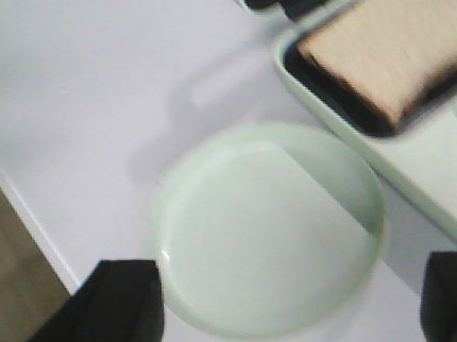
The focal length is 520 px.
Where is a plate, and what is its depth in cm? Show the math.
Position in the image: (269, 226)
Edge pixels: (156, 253), (385, 206)
Apparent size = √((385 - 156)² + (253 - 206)²) = 234 px
Actual size ≈ 17.6 cm
Distance = focal length · actual size / apparent size = 520 · 17.6 / 234 = 39.1 cm
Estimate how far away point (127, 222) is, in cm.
42.5
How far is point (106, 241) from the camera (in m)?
0.418
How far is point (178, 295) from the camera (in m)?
0.381
